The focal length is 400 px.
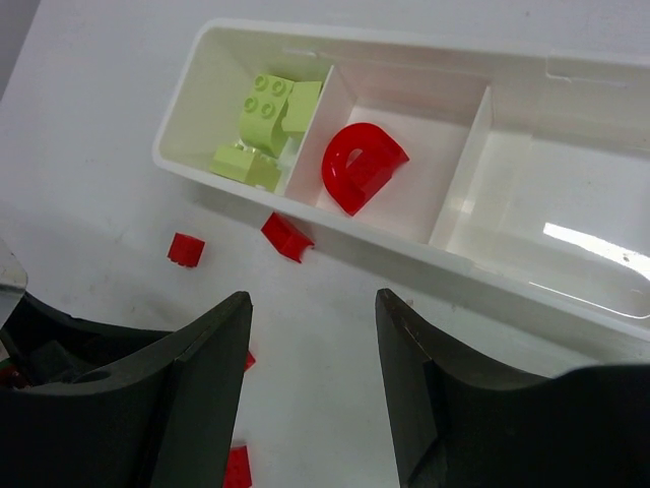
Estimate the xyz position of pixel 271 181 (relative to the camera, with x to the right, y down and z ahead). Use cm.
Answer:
(-3.6, -4.3, 26.3)

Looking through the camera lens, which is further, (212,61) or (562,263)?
(212,61)

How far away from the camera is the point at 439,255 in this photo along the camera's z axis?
161mm

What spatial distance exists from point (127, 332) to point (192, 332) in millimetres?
166

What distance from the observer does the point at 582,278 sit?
191 millimetres

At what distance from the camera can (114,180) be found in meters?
0.351

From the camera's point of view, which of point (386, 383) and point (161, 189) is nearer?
point (386, 383)

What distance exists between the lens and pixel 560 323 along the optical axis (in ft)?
0.633

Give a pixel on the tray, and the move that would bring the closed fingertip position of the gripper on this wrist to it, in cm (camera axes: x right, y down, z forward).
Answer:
(254,46), offset (-3.9, -14.0, 9.2)

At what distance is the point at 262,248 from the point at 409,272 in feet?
0.335

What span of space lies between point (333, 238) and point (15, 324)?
17.0 centimetres

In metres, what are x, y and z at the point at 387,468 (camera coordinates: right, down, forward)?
(0.033, 0.120, 0.216)

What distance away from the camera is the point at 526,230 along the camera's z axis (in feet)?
0.670

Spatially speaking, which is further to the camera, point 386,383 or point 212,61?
point 212,61

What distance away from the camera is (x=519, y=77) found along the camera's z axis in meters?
0.175

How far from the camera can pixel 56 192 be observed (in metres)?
0.384

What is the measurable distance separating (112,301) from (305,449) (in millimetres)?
201

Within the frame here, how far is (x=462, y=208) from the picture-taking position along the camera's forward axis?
218mm
